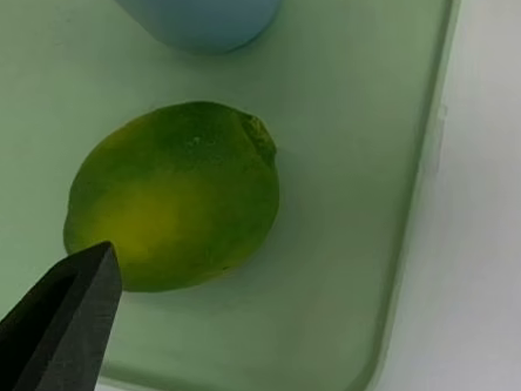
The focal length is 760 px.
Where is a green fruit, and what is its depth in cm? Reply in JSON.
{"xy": [176, 181], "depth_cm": 26.4}
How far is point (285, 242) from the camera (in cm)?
32.0
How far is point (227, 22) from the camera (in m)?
0.295
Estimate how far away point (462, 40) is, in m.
0.317
